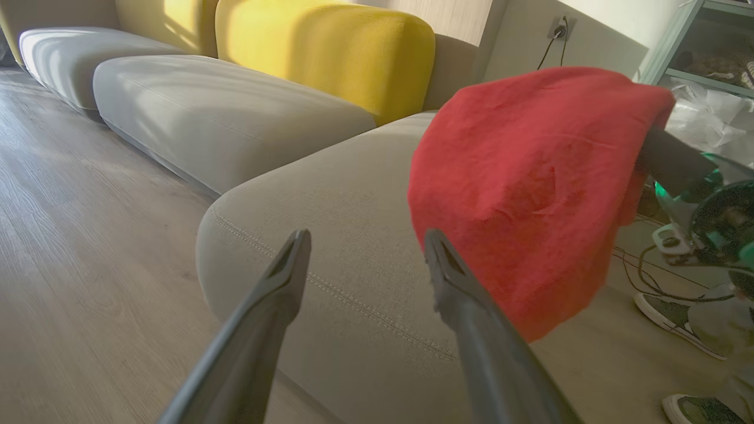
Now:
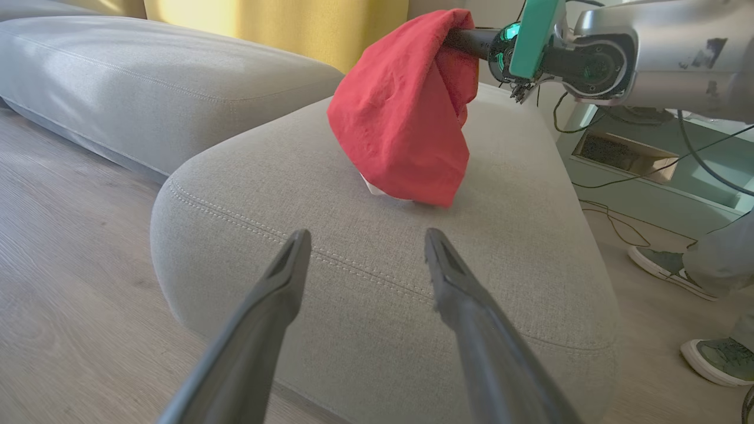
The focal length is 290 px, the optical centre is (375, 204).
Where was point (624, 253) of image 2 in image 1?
[630, 300]
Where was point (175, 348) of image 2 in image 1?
[205, 328]
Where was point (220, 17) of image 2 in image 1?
[274, 59]
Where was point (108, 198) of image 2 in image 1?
[171, 205]
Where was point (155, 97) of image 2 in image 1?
[214, 133]
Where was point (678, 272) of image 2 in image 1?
[684, 325]
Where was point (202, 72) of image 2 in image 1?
[250, 116]
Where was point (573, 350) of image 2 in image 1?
[460, 360]
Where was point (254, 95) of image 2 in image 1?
[287, 136]
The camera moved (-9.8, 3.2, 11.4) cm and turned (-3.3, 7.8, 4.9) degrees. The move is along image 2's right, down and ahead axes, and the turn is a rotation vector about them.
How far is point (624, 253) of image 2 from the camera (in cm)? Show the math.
Match in image 1: (630, 300)
Lens distortion: too large to triangulate
Estimated depth ≈ 96.5 cm
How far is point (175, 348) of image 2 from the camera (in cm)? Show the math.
Match in image 1: (205, 328)
Lens distortion: small
With the camera's turn undone = (205, 328) rotated by (3.3, -7.8, -4.9) degrees = (164, 336)
Parallax in y = 336 − 348 = -12 px
Pixels from centre = 336 − 204 = 132 px
Depth = (focal length × move down − pixels from centre × move ahead) ÷ parallax = (290 × 3.2 − 132 × 11.4) ÷ (-12) = (928 − 1504.8) ÷ (-12) = -576.8 ÷ (-12) = 48.1 cm
